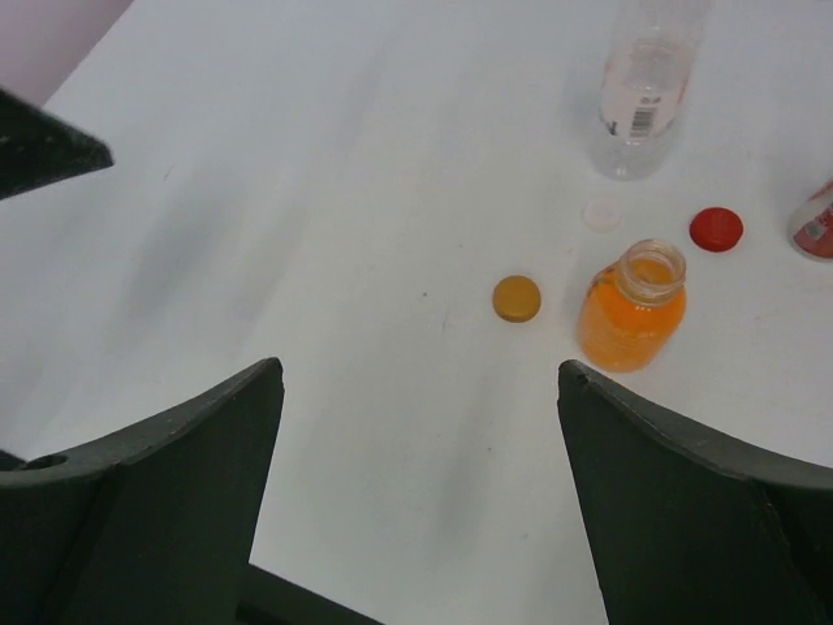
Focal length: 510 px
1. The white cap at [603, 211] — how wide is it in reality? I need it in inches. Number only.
1.3
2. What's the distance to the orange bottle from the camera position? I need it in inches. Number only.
12.5
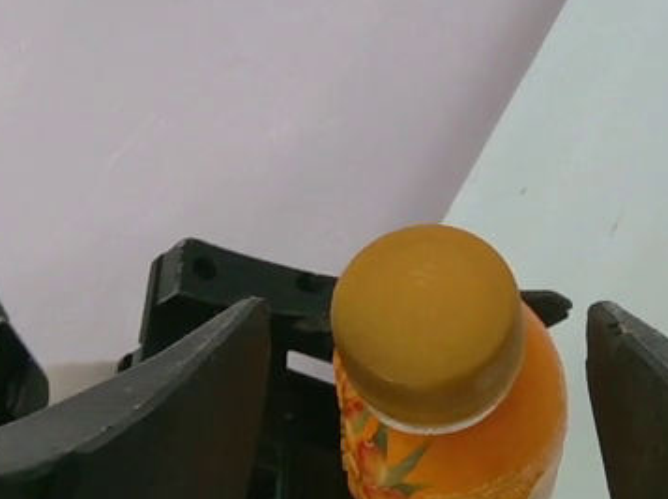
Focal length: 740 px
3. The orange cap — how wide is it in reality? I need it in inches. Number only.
1.6
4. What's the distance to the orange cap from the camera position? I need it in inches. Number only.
5.9
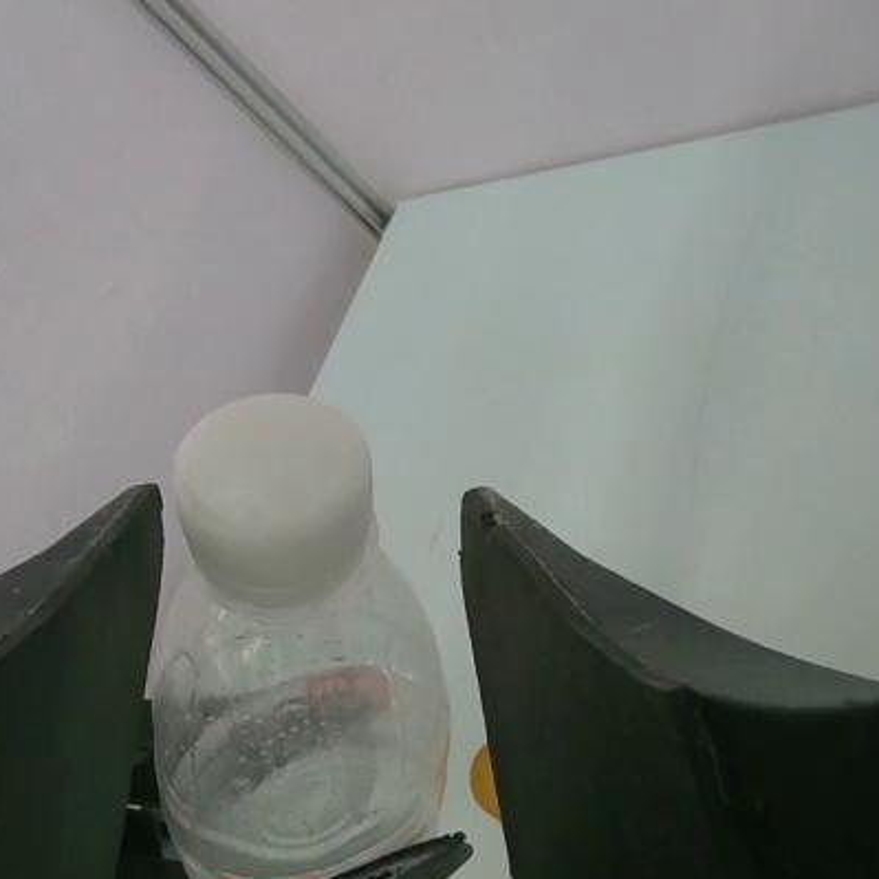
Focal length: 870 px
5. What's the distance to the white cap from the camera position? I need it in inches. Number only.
5.8
